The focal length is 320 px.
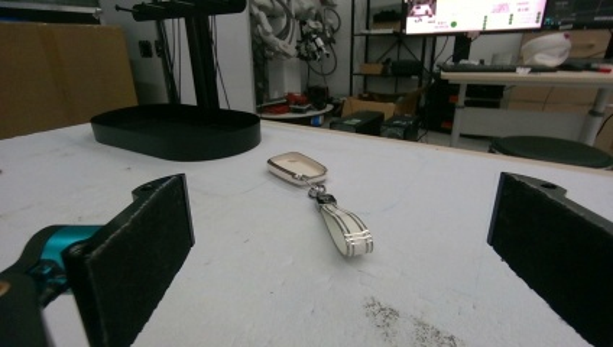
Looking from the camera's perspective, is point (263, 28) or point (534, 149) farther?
point (263, 28)

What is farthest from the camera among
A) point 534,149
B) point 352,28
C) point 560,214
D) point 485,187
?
point 352,28

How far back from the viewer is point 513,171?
328 millimetres

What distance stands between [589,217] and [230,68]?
2593mm

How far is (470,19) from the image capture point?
1.475 m

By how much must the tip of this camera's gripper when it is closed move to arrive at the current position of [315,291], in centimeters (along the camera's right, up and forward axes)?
(-0.3, -6.1, 6.7)

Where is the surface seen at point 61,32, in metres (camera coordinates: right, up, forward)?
(-1.176, 0.676, 1.500)

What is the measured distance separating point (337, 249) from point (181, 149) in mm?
250

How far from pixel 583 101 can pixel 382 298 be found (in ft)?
7.361

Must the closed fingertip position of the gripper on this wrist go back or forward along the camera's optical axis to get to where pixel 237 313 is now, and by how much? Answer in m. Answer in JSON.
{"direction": "forward", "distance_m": 0.053}

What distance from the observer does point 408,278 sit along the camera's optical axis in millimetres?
186

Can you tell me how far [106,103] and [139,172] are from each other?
5.592 feet

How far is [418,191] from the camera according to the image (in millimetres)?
293

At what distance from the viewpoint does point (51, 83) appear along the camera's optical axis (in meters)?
1.508

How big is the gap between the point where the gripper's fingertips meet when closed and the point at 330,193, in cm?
18.4

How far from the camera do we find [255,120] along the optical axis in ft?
1.562

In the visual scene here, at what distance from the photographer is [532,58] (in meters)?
1.414

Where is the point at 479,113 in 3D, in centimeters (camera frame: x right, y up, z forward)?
(91.3, 31.4, 164.9)

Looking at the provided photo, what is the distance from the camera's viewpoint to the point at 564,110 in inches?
70.43

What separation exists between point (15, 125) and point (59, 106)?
0.199m

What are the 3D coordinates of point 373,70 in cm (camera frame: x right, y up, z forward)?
(67.4, 102.6, 312.9)

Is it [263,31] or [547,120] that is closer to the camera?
[547,120]

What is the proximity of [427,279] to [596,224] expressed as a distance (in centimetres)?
13.2

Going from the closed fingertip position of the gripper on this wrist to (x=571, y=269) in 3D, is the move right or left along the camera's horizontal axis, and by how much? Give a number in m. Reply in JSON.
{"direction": "right", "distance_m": 0.050}

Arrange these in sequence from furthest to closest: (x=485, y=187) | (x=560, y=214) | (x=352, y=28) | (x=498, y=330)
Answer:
(x=352, y=28), (x=485, y=187), (x=498, y=330), (x=560, y=214)

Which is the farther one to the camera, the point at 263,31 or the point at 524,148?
the point at 263,31

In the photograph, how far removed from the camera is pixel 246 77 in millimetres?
2540
